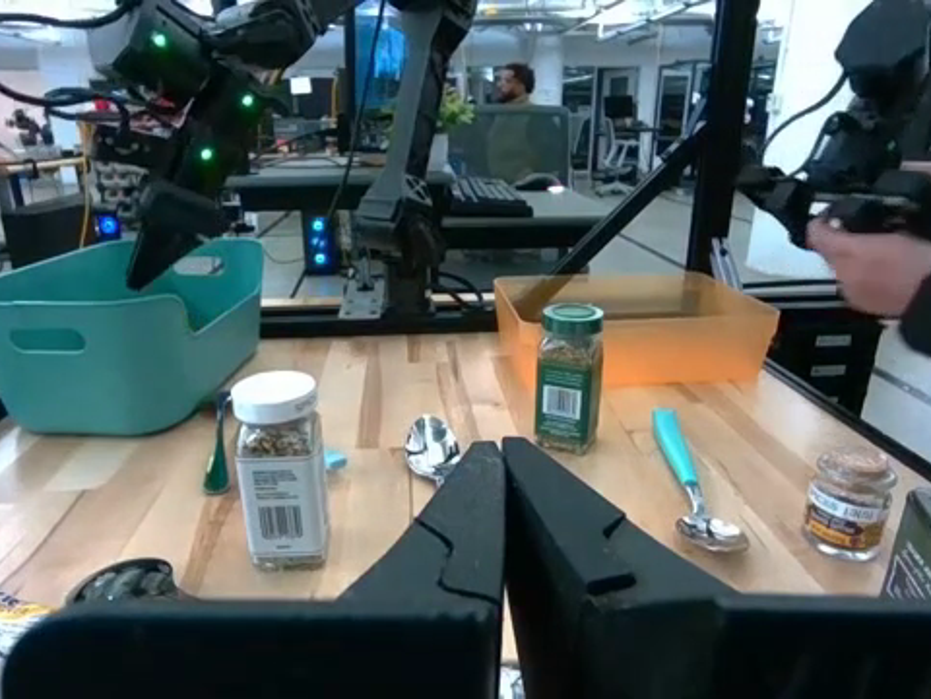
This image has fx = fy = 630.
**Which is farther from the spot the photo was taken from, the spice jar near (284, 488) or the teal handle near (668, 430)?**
The teal handle

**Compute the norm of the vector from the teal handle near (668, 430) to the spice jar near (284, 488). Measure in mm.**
297 mm

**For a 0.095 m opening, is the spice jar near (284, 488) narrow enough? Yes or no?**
Yes

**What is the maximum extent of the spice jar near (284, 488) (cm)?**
11.0 cm

